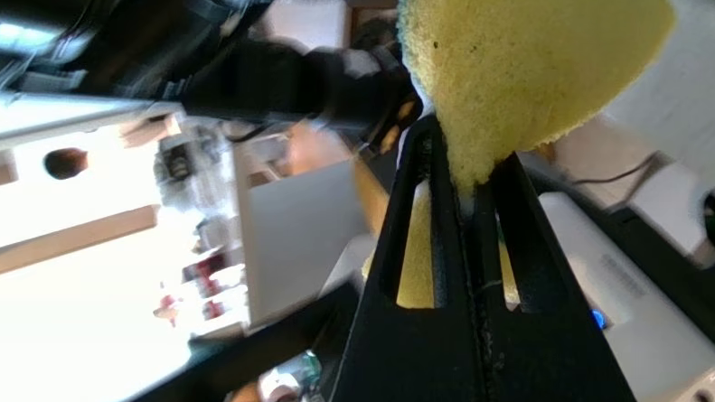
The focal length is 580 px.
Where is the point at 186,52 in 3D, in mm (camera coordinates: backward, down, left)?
(-248, -63, 72)

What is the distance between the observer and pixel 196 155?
6.047 ft

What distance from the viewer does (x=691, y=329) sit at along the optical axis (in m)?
0.400

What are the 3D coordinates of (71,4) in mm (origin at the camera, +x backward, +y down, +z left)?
(-205, -69, 99)

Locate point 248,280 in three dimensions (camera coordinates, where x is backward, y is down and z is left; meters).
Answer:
(-1.757, 0.228, 0.318)

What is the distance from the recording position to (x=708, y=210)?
3.389ft

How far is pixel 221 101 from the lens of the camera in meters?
0.491

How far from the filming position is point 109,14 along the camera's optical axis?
22.2cm

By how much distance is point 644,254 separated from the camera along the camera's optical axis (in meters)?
0.469

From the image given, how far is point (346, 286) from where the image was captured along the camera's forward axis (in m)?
0.312

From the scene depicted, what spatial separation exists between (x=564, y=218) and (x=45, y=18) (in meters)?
0.397

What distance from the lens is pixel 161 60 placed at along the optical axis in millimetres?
246

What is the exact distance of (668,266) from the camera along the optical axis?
0.466 metres
